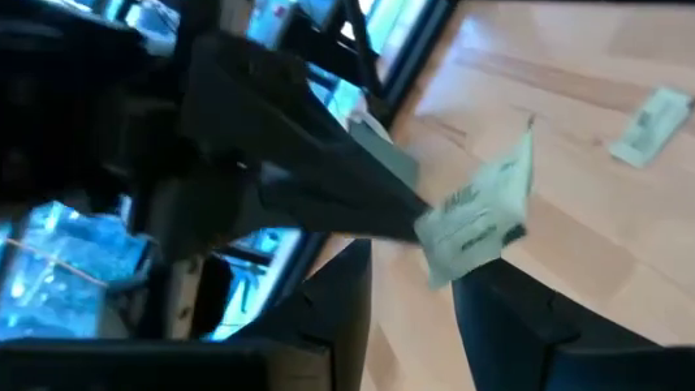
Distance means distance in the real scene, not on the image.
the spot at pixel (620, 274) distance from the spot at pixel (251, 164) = 28.8 cm
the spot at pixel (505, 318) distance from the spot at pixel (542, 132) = 37.5 cm
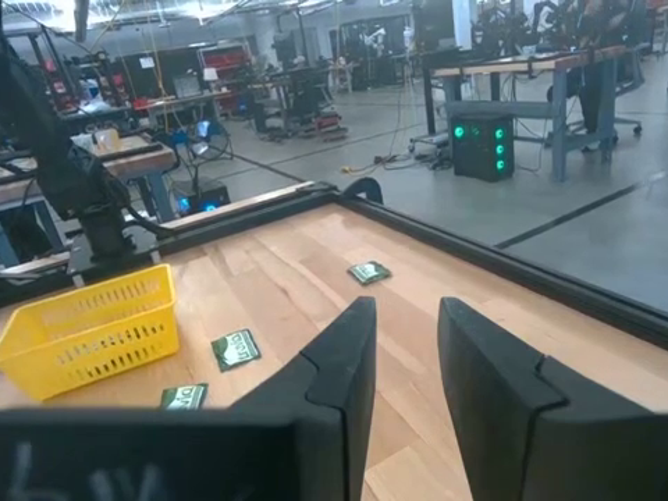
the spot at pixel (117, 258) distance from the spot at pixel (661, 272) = 203.8 cm
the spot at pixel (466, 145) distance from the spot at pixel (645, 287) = 188.5 cm
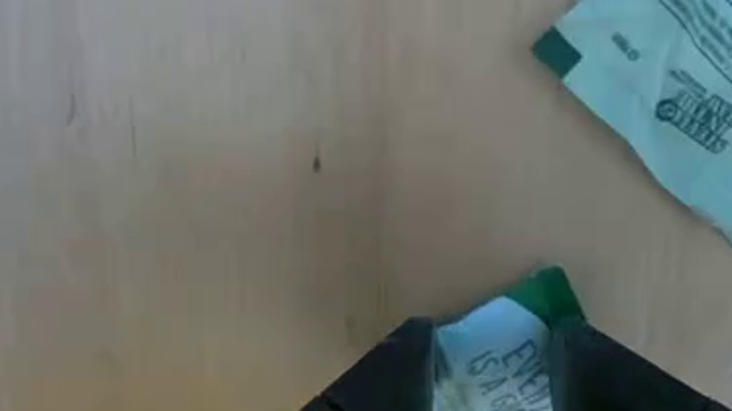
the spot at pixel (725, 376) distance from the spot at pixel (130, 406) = 10.3 cm
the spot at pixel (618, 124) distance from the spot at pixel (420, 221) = 3.4 cm
